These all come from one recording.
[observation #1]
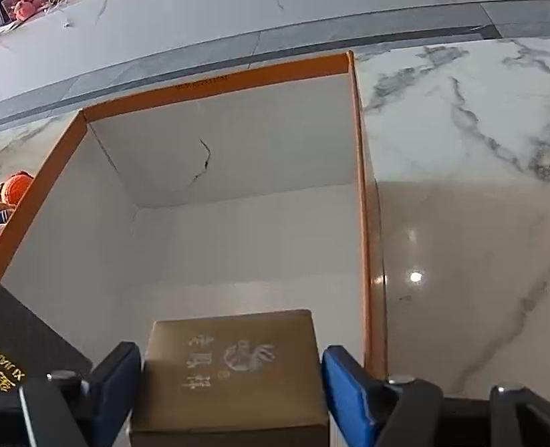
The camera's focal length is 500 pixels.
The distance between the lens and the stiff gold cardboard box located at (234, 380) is 0.115 m.
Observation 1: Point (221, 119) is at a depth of 0.354 m.
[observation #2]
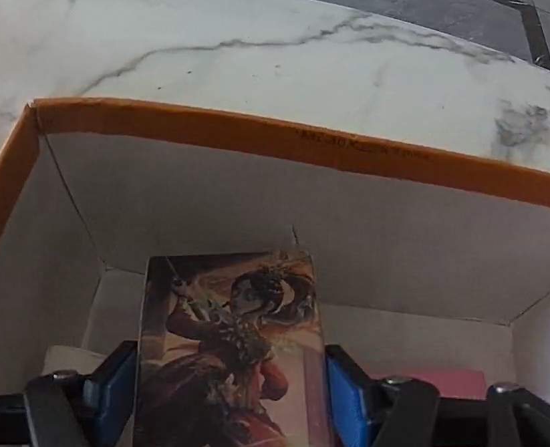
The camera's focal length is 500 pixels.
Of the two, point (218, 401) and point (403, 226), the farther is point (403, 226).
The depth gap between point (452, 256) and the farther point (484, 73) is 0.156 m.
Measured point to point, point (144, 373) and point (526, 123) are 0.311 m apart.
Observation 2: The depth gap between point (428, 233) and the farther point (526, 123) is 0.144 m.
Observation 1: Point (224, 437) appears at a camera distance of 0.105 m.
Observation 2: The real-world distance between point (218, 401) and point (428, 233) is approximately 0.099 m.
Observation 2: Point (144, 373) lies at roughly 0.111 m from the camera.
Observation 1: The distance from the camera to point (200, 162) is 0.380 m.
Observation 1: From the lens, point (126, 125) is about 0.361 m away.
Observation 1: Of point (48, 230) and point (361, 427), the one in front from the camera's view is point (361, 427).
